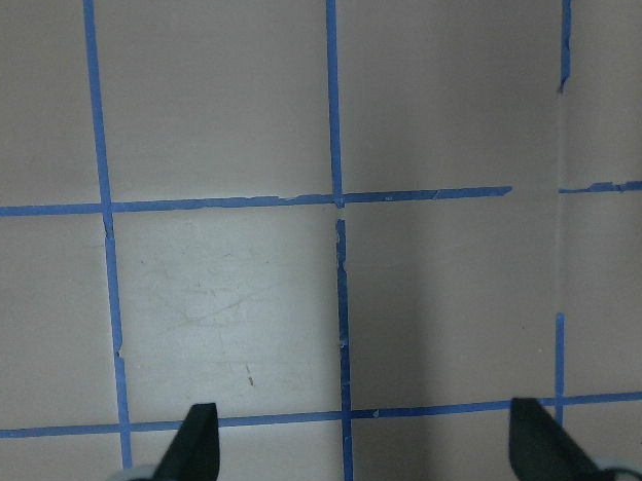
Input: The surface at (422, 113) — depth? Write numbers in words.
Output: Four hundred ninety-seven millimetres
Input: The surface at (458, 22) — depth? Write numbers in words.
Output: Four hundred eighty-eight millimetres
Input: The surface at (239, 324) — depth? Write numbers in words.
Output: Five hundred thirteen millimetres
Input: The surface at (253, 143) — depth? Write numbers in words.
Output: Four hundred ninety-three millimetres
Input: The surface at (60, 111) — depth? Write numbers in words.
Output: Four hundred eighty-two millimetres
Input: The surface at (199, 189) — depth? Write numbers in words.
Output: Four hundred ninety-six millimetres
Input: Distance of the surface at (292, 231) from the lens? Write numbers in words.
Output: Five hundred five millimetres
